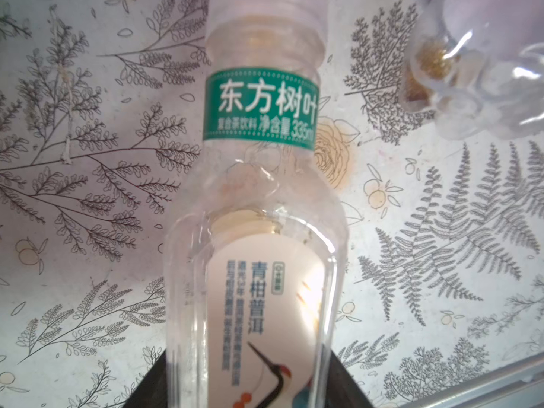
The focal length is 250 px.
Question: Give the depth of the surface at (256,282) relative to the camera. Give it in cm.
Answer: approximately 6.6 centimetres

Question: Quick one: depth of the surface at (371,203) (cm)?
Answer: approximately 15.4 centimetres

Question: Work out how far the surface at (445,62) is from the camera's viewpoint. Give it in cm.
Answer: approximately 10.9 centimetres

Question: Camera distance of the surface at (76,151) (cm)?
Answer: approximately 11.6 centimetres

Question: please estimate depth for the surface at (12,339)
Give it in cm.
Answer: approximately 12.4 centimetres

